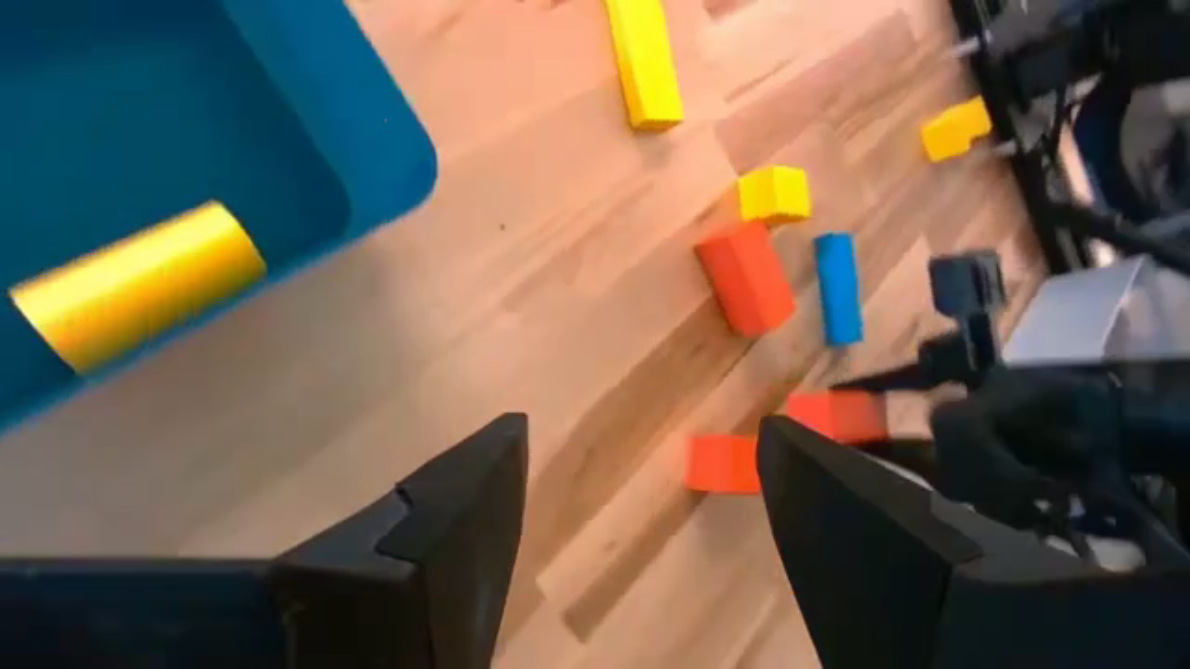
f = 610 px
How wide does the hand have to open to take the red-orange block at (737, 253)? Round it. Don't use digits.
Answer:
four centimetres
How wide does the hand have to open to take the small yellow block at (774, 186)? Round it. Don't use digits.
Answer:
four centimetres
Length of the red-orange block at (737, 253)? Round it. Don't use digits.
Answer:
six centimetres
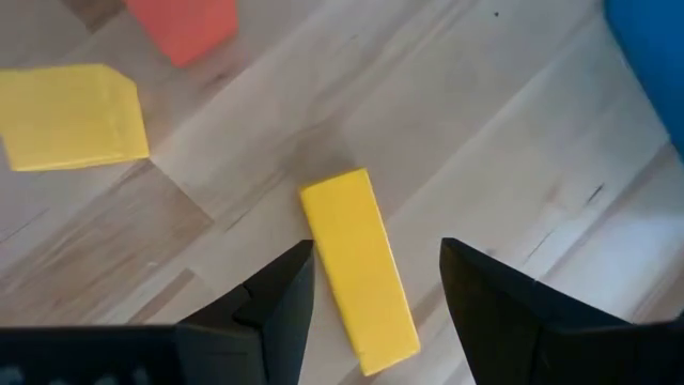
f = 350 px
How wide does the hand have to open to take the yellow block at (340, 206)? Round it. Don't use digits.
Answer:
three centimetres
